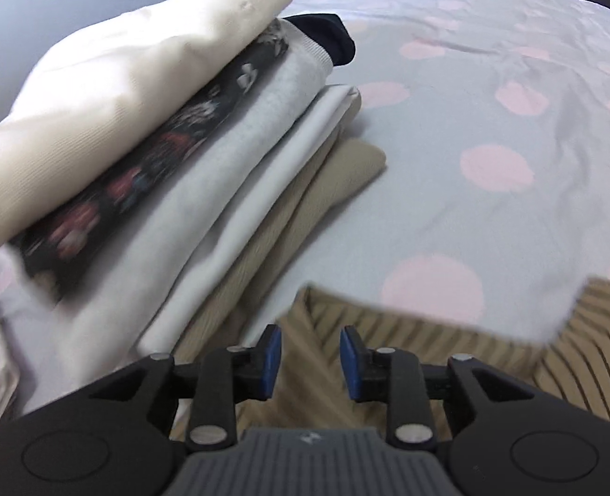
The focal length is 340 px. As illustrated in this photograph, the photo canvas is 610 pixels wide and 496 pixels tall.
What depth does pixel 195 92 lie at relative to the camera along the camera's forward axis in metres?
0.194

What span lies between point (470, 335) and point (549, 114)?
0.288 m

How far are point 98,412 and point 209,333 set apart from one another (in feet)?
0.486

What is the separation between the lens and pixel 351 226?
0.903ft

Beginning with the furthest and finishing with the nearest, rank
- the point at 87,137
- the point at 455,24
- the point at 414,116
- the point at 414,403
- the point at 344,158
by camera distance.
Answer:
1. the point at 455,24
2. the point at 414,116
3. the point at 344,158
4. the point at 87,137
5. the point at 414,403

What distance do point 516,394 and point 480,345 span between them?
0.465 feet

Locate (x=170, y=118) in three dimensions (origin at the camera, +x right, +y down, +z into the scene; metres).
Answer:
(-0.080, -0.077, 0.187)

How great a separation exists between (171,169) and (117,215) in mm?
41

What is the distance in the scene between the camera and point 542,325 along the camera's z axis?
19.1 centimetres

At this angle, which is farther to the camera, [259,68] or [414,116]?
[414,116]

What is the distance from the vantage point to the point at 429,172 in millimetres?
291

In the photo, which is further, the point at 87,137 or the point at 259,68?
the point at 259,68

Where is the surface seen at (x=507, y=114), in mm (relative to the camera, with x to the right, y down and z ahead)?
(219, -146, 317)

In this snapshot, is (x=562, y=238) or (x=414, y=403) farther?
(x=562, y=238)

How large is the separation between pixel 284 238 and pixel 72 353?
0.160 metres

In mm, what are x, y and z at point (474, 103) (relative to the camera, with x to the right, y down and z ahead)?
(190, -163, 337)

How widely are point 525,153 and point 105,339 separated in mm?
366

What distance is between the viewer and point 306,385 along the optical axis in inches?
6.88

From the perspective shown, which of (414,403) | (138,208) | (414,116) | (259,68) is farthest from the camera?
(414,116)

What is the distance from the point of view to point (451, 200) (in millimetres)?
268

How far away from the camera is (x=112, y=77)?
14.9 centimetres

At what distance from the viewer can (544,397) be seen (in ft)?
0.193

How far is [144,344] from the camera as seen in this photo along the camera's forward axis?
0.177m
